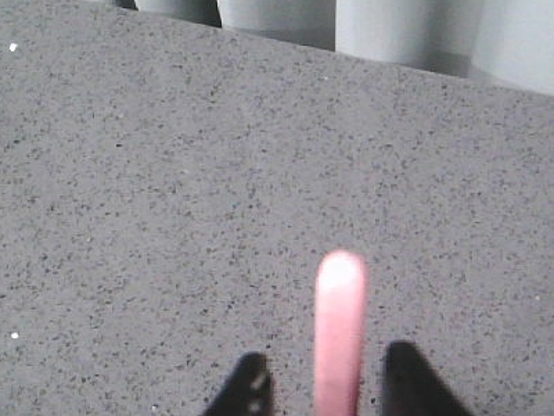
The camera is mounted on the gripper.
Q1. What depth would a depth sensor at the camera report for the pink chopstick seen at (341,298)?
(A) 3.2 centimetres (B) 6.7 centimetres (C) 9.7 centimetres (D) 4.6 centimetres
A1. C

Q2. Let me know the depth of point (184,151).
(A) 27.1 centimetres (B) 39.7 centimetres (C) 58.2 centimetres
A2. B

Q3. Give the depth of point (157,157) relative to the camera.
(A) 411.0 centimetres (B) 39.6 centimetres (C) 188.5 centimetres (D) 86.4 centimetres
A3. B

Q4. Roughly how far is point (352,319) from the pink chopstick seen at (341,298) in the actual scene?
A4. 0.4 centimetres

